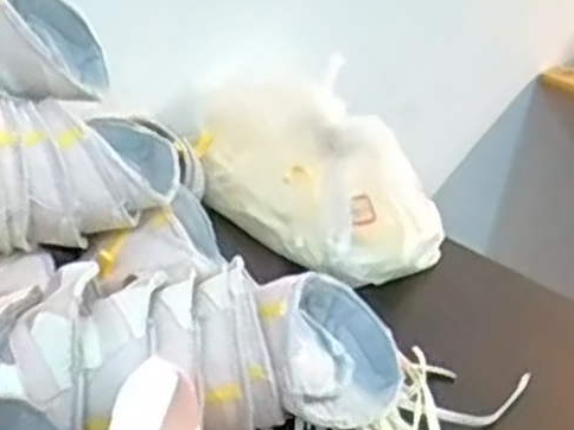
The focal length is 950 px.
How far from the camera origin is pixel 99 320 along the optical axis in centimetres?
53.3

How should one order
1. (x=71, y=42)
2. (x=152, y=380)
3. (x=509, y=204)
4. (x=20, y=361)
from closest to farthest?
(x=152, y=380) → (x=20, y=361) → (x=71, y=42) → (x=509, y=204)

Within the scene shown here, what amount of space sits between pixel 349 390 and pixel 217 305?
12.8 centimetres

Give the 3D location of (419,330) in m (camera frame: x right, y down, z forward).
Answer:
(0.111, 0.098, 0.796)

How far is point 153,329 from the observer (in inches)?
21.03

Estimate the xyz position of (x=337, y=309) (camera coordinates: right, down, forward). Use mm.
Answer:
(36, 67, 668)

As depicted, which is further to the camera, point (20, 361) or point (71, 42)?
point (71, 42)

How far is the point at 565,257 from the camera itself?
1.763 meters

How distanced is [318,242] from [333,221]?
0.022 m

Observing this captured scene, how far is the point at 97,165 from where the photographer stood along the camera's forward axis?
0.620 metres

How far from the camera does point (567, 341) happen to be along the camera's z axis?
76.0cm

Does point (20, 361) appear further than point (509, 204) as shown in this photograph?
No

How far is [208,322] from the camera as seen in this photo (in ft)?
1.816

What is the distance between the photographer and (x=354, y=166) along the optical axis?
0.824m

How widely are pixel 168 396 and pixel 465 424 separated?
26.5 cm

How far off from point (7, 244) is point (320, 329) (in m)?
0.219

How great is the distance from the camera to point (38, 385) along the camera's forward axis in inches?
19.64

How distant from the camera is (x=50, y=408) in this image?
0.496m

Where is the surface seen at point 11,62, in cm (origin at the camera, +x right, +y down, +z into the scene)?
(-18.4, -10.2, 63.3)

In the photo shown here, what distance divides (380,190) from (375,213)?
20 millimetres

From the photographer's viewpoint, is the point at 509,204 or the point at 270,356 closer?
the point at 270,356

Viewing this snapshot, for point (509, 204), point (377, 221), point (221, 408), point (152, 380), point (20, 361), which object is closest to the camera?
point (152, 380)

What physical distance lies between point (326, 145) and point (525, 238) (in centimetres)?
100.3
